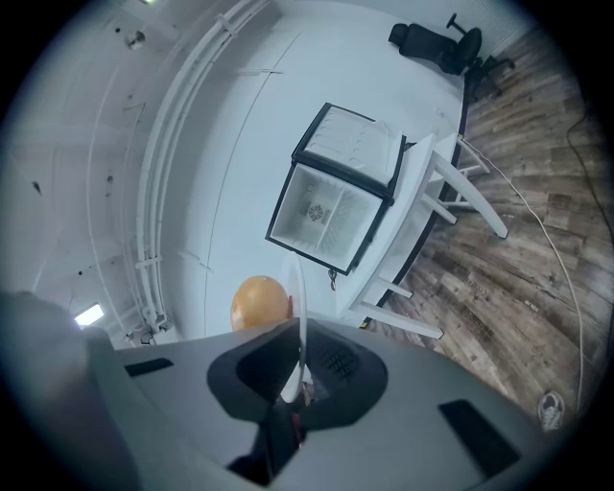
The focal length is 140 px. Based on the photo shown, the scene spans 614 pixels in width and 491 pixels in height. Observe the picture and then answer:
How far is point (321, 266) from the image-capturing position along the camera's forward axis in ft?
4.54

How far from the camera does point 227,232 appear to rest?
5.060ft

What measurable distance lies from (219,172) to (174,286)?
2.08 meters

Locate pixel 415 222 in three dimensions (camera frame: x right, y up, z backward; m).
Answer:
(1.043, 0.217, -1.134)

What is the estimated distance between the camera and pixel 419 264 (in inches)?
43.70

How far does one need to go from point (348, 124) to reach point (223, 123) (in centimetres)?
150.4

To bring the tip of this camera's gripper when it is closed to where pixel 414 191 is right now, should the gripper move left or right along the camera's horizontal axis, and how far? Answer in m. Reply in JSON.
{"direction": "right", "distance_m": 0.417}

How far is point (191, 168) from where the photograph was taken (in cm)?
141.3

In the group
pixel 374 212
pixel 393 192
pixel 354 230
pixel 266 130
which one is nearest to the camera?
pixel 393 192

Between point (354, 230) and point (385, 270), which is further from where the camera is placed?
point (385, 270)

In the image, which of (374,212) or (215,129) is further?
(215,129)

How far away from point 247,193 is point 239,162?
0.34 metres

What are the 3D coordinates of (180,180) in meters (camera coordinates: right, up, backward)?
(-1.601, 0.865, -1.476)

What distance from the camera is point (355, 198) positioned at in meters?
0.78

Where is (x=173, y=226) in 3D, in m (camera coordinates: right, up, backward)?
(-1.859, 0.283, -1.665)

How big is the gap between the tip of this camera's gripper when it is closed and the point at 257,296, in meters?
0.04

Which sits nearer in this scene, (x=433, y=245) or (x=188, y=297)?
(x=433, y=245)

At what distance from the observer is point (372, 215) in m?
0.61

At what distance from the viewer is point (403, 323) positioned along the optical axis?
62.5 centimetres

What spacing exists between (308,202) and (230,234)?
111.0 cm

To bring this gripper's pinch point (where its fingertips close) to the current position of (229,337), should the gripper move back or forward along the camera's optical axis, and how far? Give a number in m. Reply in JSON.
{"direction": "back", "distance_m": 0.037}

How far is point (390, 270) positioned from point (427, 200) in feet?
2.39

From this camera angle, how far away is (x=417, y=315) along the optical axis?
0.89 meters

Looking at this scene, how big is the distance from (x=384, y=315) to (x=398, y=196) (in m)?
0.56

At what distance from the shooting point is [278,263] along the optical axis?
152.4cm

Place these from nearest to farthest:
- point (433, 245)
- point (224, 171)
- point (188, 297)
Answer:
point (433, 245) < point (224, 171) < point (188, 297)

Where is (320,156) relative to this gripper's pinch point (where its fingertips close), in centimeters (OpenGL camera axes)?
(8.2, 42.4, -43.5)
